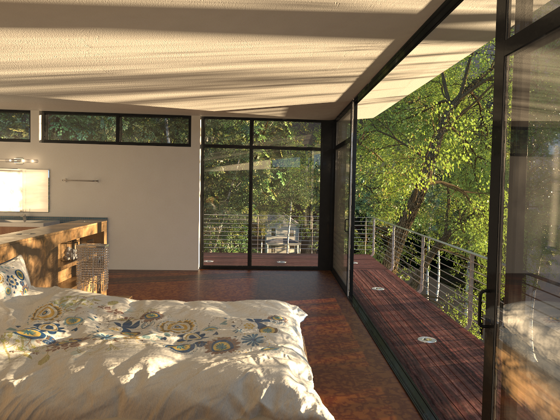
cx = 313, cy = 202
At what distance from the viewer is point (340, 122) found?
7207 millimetres

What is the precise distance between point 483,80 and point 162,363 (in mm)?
12981

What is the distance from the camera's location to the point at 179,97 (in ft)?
14.6

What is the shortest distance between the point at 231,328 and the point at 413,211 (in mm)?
8886

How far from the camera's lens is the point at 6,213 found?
753 centimetres

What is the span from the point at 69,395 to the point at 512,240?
190 cm

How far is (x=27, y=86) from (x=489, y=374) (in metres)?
3.40

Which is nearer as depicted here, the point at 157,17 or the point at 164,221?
the point at 157,17

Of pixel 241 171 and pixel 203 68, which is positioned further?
pixel 241 171

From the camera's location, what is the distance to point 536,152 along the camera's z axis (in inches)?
68.8

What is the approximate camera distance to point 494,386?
6.70 ft

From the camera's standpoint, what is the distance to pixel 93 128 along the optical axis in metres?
7.66

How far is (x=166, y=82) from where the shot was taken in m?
3.78

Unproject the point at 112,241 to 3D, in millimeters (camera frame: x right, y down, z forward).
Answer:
(-3195, 622, 7665)

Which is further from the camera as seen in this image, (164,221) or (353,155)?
(164,221)

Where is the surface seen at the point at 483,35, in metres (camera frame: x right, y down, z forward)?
(1.30, -1.28, 3.70)

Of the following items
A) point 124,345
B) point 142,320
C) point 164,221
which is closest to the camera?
point 124,345

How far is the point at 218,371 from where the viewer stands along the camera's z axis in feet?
6.93

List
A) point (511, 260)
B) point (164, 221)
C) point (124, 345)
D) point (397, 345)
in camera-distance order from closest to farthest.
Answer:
point (511, 260) < point (124, 345) < point (397, 345) < point (164, 221)

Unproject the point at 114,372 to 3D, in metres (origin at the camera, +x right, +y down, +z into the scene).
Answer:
(-0.86, 0.74, 2.09)

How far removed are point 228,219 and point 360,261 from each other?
2.63m

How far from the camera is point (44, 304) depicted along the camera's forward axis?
113 inches

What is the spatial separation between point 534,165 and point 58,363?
2.16 meters
